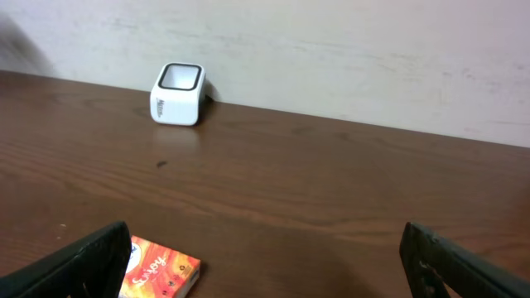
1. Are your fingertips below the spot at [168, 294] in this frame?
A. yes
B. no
B. no
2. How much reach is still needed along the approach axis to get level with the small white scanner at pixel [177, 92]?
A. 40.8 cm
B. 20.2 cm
A. 40.8 cm
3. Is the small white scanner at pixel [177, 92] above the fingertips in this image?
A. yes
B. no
A. yes
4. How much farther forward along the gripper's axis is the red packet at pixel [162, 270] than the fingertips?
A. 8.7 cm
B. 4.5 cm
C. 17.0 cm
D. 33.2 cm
A. 8.7 cm
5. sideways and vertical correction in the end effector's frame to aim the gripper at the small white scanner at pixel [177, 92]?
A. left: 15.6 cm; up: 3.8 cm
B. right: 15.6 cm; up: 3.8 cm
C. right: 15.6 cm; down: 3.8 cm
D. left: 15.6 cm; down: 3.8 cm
D. left: 15.6 cm; down: 3.8 cm
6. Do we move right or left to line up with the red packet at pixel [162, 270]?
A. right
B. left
B. left
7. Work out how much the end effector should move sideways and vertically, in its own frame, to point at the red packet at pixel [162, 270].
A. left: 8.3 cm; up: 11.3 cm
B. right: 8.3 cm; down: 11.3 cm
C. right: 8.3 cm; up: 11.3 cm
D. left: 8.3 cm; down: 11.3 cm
D. left: 8.3 cm; down: 11.3 cm
